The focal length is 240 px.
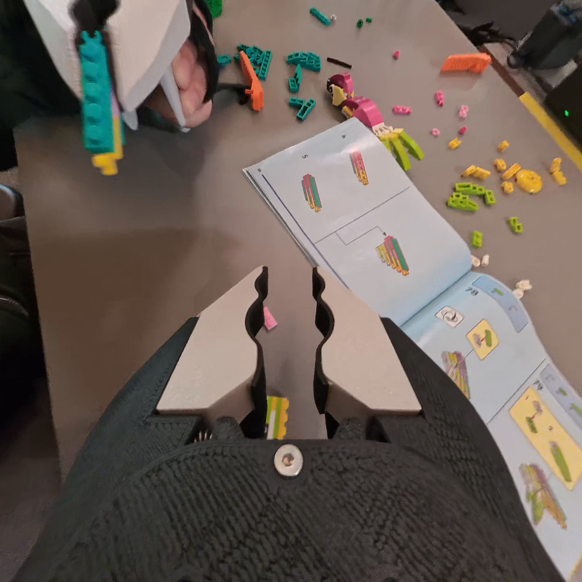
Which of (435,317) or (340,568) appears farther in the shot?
(435,317)

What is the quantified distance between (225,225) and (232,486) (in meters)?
0.19

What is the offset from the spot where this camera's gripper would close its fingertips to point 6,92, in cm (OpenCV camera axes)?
(-21.3, -13.6, 3.0)

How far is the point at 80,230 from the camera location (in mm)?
188

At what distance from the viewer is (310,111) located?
0.27 meters

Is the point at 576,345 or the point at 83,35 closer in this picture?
the point at 83,35

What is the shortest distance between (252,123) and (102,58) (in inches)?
7.44

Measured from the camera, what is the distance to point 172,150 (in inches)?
8.85

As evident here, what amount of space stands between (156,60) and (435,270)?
8.99 inches

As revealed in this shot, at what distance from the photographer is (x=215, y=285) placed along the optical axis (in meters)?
0.19

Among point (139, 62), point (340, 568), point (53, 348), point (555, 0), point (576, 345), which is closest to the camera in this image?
point (340, 568)

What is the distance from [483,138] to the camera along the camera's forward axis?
29.9 centimetres

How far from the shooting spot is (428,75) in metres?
0.32

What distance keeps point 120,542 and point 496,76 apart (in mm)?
564

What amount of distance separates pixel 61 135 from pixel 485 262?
15.76 inches

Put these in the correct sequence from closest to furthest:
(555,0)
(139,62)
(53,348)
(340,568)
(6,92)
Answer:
(340,568)
(139,62)
(53,348)
(6,92)
(555,0)

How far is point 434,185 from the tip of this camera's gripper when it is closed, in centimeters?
21.3

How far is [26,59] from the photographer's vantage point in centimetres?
17.6

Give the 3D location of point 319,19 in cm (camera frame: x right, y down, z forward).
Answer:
(3.9, -36.2, 32.6)

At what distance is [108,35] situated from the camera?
88 millimetres

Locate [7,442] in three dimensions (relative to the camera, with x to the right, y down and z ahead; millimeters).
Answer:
(-252, 135, 217)

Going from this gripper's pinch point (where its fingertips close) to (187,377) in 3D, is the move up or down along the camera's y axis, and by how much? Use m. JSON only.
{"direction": "down", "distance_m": 0.039}

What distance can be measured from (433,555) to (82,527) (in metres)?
0.06

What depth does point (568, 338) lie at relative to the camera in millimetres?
224

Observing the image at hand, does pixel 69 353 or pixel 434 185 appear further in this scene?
pixel 434 185

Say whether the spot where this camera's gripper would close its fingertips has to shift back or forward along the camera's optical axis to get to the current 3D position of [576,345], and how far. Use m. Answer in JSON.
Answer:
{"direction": "forward", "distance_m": 0.070}

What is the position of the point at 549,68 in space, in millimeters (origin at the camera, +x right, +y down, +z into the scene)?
(394, -339, 373)
